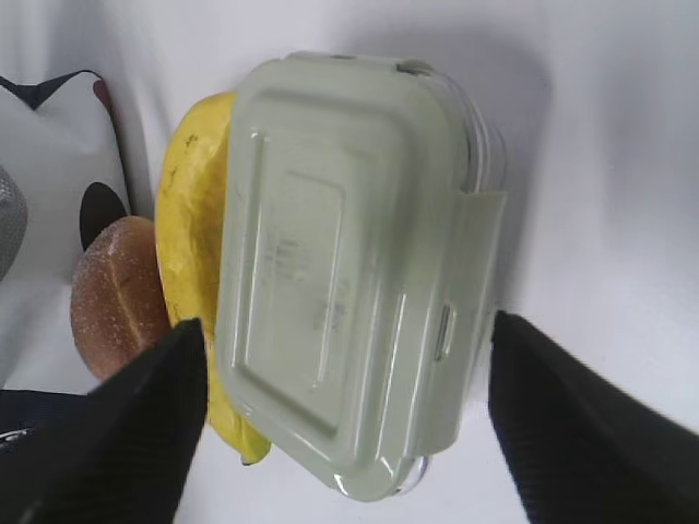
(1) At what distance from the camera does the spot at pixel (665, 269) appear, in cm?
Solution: Approximately 17.0 centimetres.
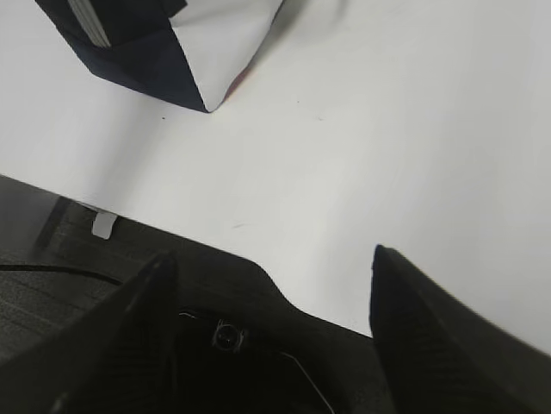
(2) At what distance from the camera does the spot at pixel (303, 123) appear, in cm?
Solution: Approximately 39.8 centimetres.
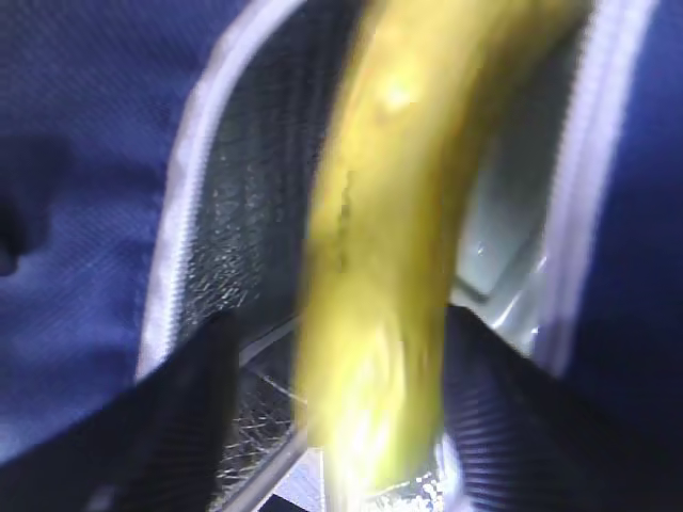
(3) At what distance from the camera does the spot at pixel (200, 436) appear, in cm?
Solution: Approximately 9.5 centimetres.
